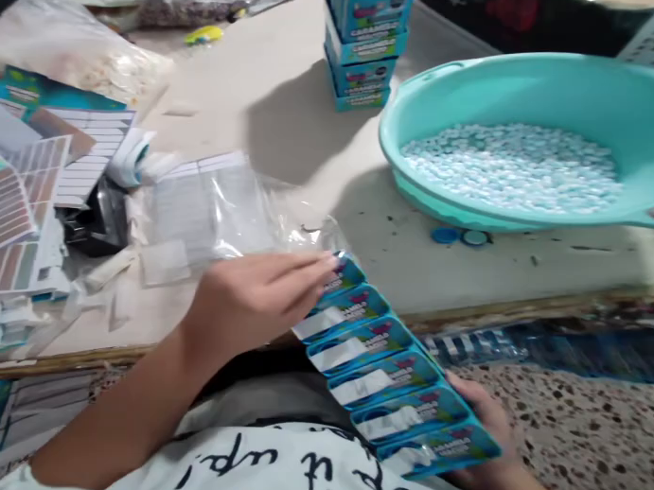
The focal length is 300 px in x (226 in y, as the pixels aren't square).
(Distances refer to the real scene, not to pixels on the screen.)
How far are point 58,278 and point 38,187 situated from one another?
0.19 metres

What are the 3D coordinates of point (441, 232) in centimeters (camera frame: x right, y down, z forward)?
(13.8, -2.3, 42.5)

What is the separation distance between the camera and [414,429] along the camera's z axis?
0.817 feet

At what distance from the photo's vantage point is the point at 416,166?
44.3 cm

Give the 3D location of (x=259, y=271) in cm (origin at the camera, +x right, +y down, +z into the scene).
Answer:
(-4.7, 2.4, 20.3)

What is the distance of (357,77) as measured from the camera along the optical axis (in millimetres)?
466

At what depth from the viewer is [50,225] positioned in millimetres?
337

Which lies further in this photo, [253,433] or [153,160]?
[153,160]

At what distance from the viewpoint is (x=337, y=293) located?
0.836 feet

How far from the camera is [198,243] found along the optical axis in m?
0.41

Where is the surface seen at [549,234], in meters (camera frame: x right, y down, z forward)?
(0.259, -0.019, 0.438)

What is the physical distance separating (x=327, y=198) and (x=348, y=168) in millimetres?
79

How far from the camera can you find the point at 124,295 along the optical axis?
1.203ft

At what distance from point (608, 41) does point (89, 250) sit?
2.428ft

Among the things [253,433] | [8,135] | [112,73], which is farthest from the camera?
[112,73]

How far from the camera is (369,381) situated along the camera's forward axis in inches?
10.75

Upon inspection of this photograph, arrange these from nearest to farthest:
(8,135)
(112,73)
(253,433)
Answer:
(253,433) < (8,135) < (112,73)

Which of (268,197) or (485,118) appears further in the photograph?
(485,118)

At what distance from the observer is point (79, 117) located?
0.41 meters

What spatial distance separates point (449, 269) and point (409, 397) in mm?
213

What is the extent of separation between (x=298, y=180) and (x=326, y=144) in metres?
0.10

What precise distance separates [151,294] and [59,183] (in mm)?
254
